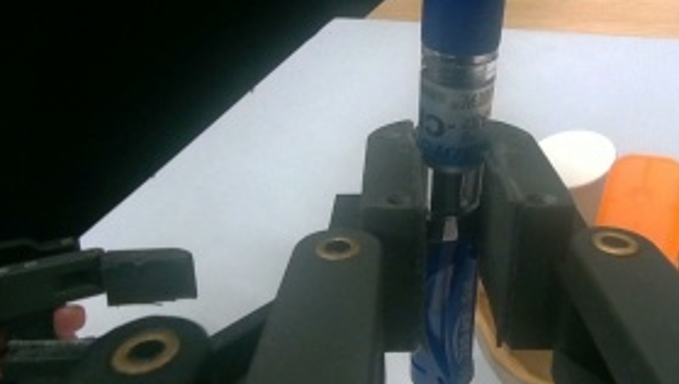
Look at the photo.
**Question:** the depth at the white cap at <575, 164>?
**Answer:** The white cap at <575, 164> appears at a camera distance of 14.4 centimetres.

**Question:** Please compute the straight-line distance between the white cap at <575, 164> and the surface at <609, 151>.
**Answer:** The direct distance between the white cap at <575, 164> and the surface at <609, 151> works out to 1.0 centimetres.

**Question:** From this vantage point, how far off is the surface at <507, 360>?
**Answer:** From the viewpoint of this photo, the surface at <507, 360> is 13.9 centimetres away.

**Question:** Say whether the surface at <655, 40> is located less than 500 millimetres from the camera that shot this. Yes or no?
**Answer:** Yes

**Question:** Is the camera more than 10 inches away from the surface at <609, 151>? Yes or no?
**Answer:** No

